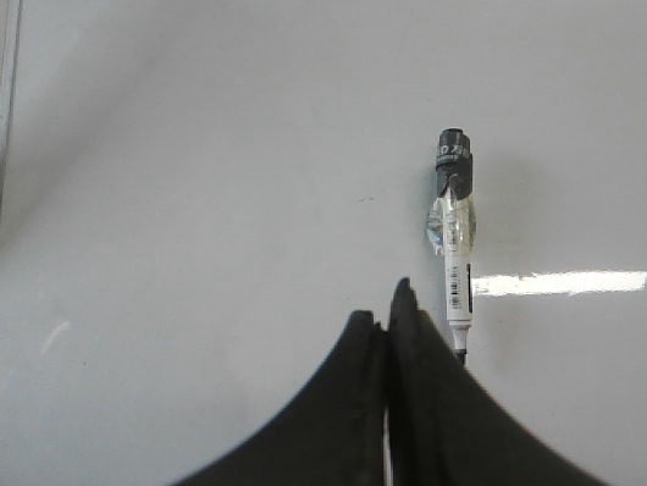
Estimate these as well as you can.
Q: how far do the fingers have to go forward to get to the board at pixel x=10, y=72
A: 30.0 cm
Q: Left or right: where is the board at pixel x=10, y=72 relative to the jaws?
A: Left
